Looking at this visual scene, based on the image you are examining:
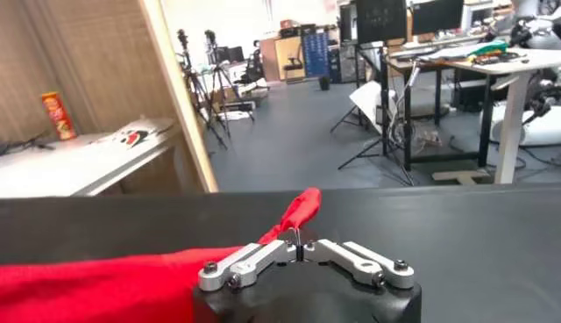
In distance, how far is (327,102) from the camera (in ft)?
15.248

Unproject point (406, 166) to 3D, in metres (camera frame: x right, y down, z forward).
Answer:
(0.912, 0.001, 2.110)

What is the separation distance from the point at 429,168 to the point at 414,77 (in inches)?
27.74

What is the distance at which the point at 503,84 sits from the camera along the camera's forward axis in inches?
43.42

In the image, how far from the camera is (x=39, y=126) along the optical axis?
163.0 cm

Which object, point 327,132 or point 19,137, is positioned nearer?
point 19,137

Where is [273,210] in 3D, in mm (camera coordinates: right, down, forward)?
(-14, 68, 445)

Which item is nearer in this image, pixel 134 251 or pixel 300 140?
pixel 134 251

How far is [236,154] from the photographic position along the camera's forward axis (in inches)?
126.12

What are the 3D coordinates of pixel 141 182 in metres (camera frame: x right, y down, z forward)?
(-0.631, 0.072, 1.292)

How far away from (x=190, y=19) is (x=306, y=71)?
273.8cm

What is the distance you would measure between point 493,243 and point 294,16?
6824 mm

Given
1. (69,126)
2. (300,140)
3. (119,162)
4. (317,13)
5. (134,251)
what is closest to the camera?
(134,251)

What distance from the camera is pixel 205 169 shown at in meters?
1.148

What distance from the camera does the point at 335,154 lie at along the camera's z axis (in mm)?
2684

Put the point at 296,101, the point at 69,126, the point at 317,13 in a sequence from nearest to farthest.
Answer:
the point at 69,126 → the point at 296,101 → the point at 317,13

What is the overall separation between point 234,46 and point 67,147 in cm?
582.8

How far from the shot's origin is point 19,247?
1.542 ft

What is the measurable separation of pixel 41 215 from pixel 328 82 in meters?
5.661

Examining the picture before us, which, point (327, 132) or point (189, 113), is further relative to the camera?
point (327, 132)

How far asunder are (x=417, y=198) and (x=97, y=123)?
60.02 inches

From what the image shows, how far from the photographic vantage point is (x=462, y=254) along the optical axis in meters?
0.305

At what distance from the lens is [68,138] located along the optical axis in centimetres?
127.9
